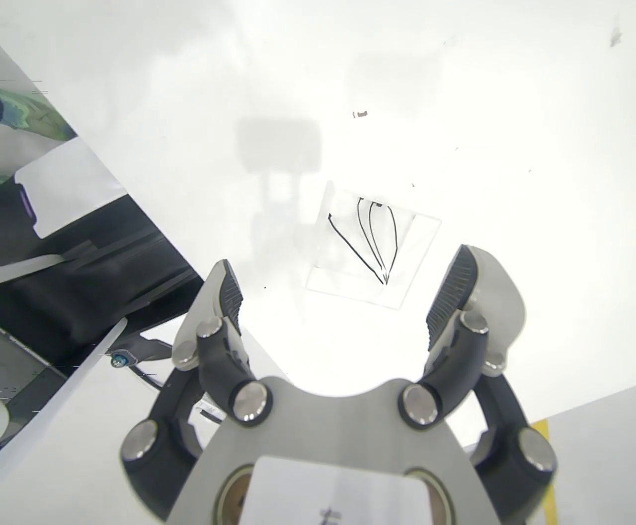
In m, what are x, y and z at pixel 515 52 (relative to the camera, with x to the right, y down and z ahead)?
(0.141, -0.153, 0.175)

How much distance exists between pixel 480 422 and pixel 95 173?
2.838 feet

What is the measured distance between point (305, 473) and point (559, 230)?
0.312 m

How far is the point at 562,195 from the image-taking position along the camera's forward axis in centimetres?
22.0

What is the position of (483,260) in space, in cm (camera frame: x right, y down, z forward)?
(5.9, 0.6, 8.9)

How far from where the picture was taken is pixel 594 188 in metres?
0.219

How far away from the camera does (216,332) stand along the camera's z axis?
8.1 cm

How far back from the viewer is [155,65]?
16.5cm

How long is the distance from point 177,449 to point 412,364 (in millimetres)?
292

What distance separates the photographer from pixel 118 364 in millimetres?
601

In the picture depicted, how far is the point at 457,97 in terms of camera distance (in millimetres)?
184

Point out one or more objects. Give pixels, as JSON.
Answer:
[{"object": "clear sleeve", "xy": [414, 240]}]

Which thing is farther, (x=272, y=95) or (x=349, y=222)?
(x=349, y=222)

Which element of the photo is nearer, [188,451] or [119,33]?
[188,451]

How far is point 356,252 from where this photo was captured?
23.1cm

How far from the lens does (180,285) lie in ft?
1.847

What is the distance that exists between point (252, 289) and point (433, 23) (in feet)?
0.918

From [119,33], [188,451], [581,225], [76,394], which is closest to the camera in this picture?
[188,451]
